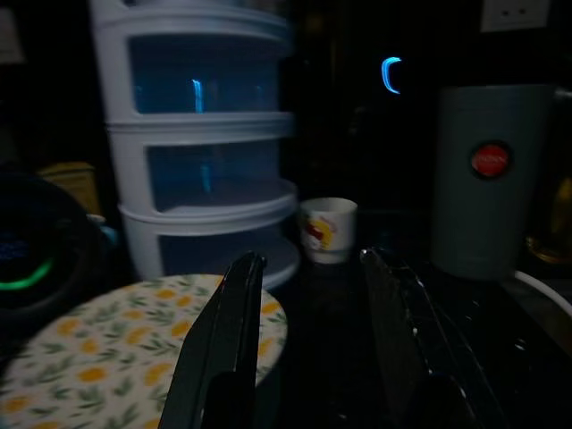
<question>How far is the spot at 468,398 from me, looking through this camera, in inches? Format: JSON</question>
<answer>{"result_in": 2.4}</answer>
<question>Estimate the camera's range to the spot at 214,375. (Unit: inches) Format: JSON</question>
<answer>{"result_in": 2.6}</answer>
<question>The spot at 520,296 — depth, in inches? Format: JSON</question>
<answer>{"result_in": 18.7}</answer>
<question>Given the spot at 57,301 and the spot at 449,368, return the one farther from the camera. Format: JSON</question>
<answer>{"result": "spot at 57,301"}</answer>
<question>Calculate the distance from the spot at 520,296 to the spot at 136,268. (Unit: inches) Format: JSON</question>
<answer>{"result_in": 19.4}</answer>
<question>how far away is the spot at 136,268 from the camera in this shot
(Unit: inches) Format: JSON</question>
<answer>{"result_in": 17.4}</answer>
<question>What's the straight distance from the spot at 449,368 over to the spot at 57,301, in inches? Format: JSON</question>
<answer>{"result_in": 15.5}</answer>
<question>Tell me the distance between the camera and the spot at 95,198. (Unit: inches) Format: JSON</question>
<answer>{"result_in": 20.3}</answer>
